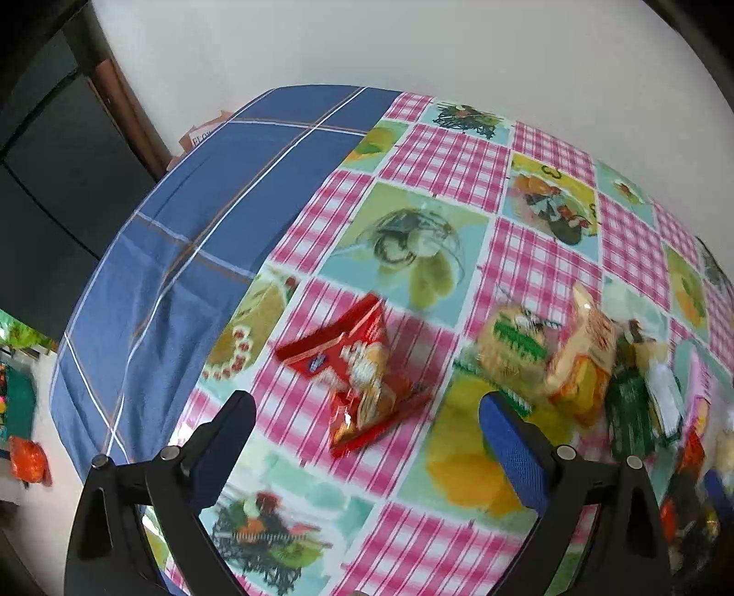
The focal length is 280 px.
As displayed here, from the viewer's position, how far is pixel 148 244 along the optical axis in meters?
0.26

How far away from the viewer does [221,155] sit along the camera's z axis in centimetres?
31.0

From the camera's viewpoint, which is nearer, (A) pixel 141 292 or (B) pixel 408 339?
(B) pixel 408 339

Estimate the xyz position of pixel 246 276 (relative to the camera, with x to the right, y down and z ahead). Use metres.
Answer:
(-0.102, -0.033, 0.224)

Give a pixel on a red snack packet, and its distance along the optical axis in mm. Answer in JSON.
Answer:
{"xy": [361, 378], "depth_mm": 141}

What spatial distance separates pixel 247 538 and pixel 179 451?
0.481 feet

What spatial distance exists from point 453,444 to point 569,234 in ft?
0.72

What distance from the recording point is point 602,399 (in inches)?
5.21

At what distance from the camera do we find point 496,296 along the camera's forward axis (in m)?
0.20

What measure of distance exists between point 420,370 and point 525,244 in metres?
0.15

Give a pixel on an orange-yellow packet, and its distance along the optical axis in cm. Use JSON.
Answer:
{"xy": [582, 362], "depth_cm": 13.8}

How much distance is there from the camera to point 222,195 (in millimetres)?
271

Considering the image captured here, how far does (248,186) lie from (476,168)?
0.815ft

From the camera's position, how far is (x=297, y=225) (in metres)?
0.24

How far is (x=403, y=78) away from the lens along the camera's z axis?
0.31 meters

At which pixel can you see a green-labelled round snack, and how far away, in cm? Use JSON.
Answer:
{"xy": [511, 345], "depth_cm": 16.2}

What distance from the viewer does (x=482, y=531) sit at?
0.444ft

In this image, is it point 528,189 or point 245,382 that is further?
point 528,189

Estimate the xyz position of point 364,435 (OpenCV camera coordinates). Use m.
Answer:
(-0.001, 0.072, 0.159)

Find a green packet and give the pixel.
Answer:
(631, 412)

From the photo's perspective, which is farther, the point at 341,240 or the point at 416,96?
the point at 416,96
